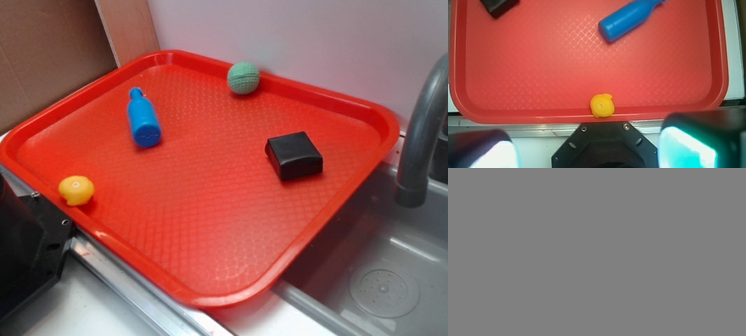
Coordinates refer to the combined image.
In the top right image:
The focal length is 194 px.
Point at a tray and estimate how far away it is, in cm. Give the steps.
Location: (463, 35)
Edges: (451, 27), (724, 27)
Apparent size = 724 - 451 = 273 px
True size ≈ 41.2 cm
Depth = focal length · true size / apparent size = 194 · 41.2 / 273 = 29.3 cm
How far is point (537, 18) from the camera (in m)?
0.288
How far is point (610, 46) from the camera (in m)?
0.291
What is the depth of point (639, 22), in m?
0.276
